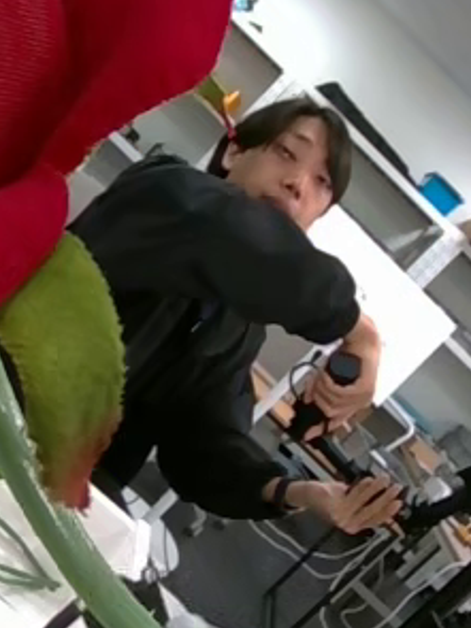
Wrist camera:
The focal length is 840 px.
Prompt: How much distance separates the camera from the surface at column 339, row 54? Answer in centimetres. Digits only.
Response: 573

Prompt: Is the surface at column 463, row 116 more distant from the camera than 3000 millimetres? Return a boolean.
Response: True

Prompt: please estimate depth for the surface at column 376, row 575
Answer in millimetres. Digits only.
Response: 4238

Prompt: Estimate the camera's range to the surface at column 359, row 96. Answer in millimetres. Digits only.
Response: 5712

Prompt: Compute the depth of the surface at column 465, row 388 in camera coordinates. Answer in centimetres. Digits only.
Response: 555

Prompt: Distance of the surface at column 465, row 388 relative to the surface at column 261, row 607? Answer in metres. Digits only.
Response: 2.68

